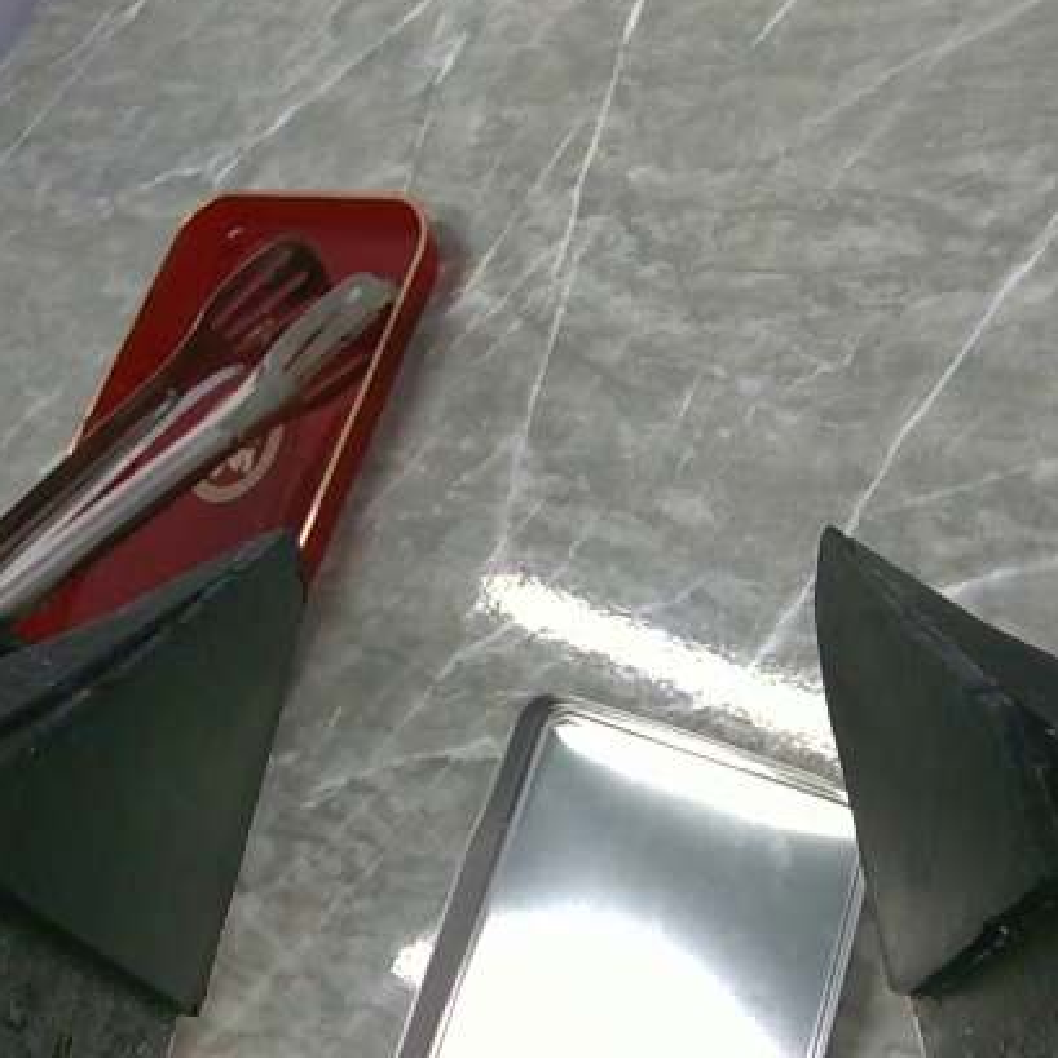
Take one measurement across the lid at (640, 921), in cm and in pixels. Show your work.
Physical span ≈ 12.4 cm
Endpoints: (460, 869), (843, 981)
Span in pixels = √((843 - 460)² + (981 - 869)²) = 399 px
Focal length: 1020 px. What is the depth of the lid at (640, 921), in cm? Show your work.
Depth = focal length × physical span / span in pixels = 1020 × 12.4 / 399 = 31.7 cm
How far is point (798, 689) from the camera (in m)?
0.30
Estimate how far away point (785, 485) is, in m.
0.33
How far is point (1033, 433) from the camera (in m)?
0.30
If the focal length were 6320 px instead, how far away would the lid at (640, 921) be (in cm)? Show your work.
Depth = focal length × physical span / span in pixels = 6320 × 12.4 / 399 = 196.4 cm
